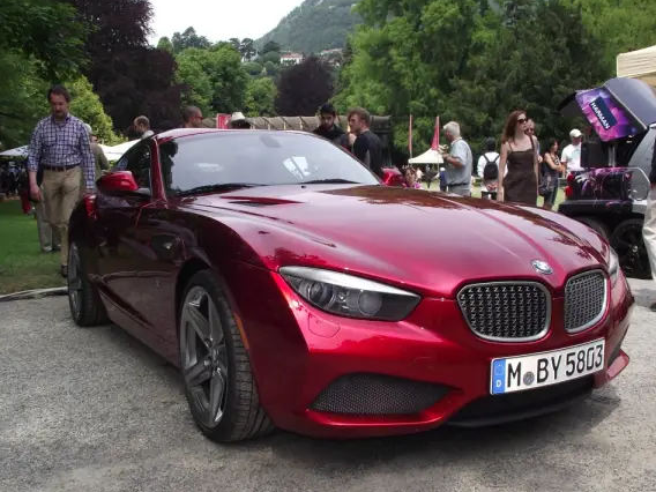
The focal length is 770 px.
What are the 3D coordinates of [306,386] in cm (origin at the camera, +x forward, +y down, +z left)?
(266, 49, 7)

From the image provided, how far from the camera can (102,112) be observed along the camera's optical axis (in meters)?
41.0

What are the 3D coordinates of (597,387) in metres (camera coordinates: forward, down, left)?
(3.15, 0.58, -1.10)

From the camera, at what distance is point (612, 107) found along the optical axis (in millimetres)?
7906

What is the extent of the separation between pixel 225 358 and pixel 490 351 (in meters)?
1.04

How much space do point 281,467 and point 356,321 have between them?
713 millimetres

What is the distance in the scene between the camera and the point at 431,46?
4563cm

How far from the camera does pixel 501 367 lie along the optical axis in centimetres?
274

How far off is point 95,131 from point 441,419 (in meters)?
40.6

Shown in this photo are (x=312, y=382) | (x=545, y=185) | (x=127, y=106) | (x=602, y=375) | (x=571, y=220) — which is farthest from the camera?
(x=127, y=106)

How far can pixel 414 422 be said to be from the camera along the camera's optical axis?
8.85ft

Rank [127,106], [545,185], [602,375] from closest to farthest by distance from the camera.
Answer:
[602,375]
[545,185]
[127,106]

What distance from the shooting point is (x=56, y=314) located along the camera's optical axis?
599 cm

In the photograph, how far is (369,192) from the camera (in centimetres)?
400

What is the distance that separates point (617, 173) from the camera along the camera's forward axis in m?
7.74

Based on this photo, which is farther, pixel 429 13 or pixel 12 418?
pixel 429 13

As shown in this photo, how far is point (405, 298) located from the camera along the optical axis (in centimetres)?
269

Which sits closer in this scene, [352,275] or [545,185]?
[352,275]

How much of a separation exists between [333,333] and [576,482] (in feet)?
3.40

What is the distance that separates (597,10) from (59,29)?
3546cm

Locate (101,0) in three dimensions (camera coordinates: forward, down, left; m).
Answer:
(39.32, -12.65, 11.71)

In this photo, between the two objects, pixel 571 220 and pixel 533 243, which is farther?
pixel 571 220

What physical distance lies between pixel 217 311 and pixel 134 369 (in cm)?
156
